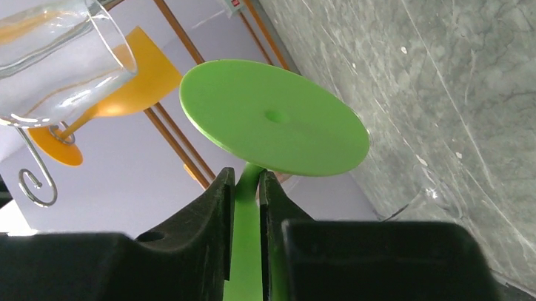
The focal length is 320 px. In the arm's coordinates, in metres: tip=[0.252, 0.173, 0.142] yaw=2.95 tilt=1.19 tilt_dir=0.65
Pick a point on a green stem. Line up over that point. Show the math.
Green stem: pixel (247, 210)
Going straight down, the gripper lands at: (499, 23)
Offset right in the picture ≈ 0.007 m, ignoring height (the point only appears left of the landing spot because of the viewpoint)
Offset up in the picture ≈ 0.029 m, ignoring height (the point only appears below the landing spot because of the viewpoint)
Picture right, in the arm's axes = (cos(yaw), sin(yaw)) = (cos(2.95), sin(2.95)) = (-0.982, 0.190)
Picture up, in the arm's axes = (-sin(yaw), cos(yaw)) = (-0.190, -0.982)
Move = offset right × picture right + offset up × picture up = 0.007 × (-0.982, 0.190) + 0.029 × (-0.190, -0.982) = (-0.012, -0.027) m
New position = tip + move = (0.252, 0.173) + (-0.012, -0.027) = (0.240, 0.146) m
Length of the move = √((-0.012)² + (-0.027)²) = 0.030 m
Lined up to begin with (within 0.02 m)? 0.030 ≥ 0.02, so no
